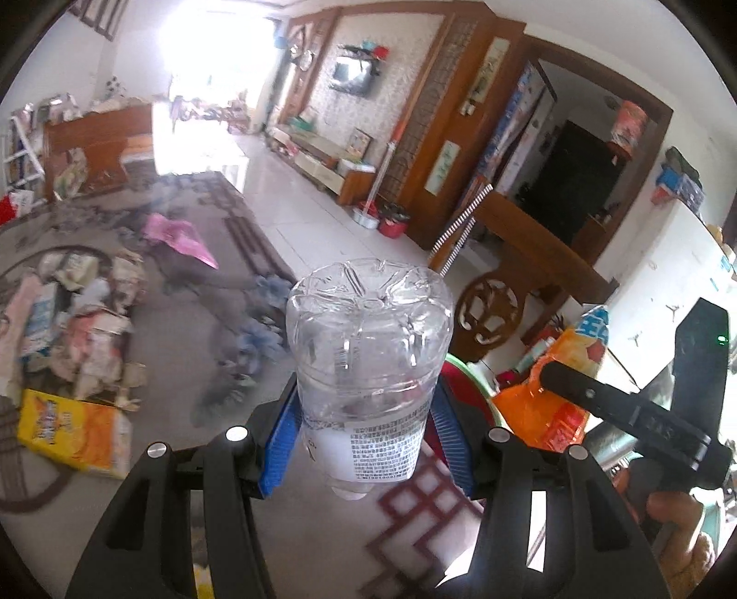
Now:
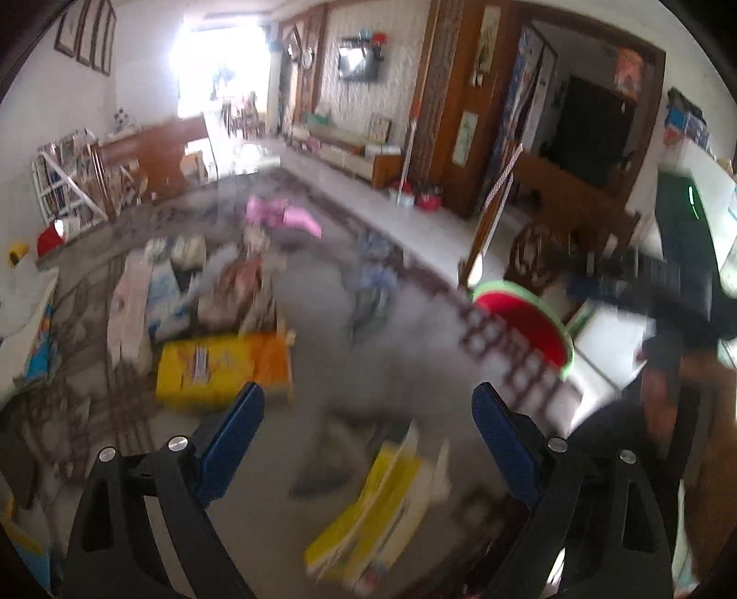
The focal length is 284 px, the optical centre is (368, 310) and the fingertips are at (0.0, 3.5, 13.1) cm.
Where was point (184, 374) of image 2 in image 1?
[37, 423]
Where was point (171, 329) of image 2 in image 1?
[41, 364]
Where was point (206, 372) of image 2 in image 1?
[53, 427]
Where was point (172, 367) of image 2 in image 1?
[30, 411]
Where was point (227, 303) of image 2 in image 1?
[66, 360]
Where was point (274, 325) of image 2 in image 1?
[116, 391]
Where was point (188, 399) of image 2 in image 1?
[39, 449]
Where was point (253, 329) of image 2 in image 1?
[90, 394]
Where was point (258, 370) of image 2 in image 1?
[87, 444]
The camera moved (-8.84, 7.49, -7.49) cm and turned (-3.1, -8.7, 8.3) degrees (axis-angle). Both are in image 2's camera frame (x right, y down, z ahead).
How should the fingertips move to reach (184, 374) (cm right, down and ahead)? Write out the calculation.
Match in image 1: (37, 423)
Lens distortion: too large to triangulate
Estimated depth ≈ 21.6 cm
Right of the camera ≈ -17.0 cm
Down from the camera ≈ 5.8 cm
Offset = (right, down, depth) - fingertips = (-17.0, 5.8, 21.6) - (0.0, 3.5, 13.1) = (-17.0, 2.3, 8.5) cm
Between the fingers? no
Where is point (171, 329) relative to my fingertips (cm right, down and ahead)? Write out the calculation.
Match in image 1: (41, 364)
Lens distortion: too large to triangulate
Estimated depth ≈ 26.2 cm
Right of the camera ≈ -22.1 cm
Down from the camera ≈ 2.1 cm
Offset = (right, down, depth) - fingertips = (-22.1, 2.1, 26.2) - (0.0, 3.5, 13.1) = (-22.1, -1.4, 13.1) cm
Between the fingers? no
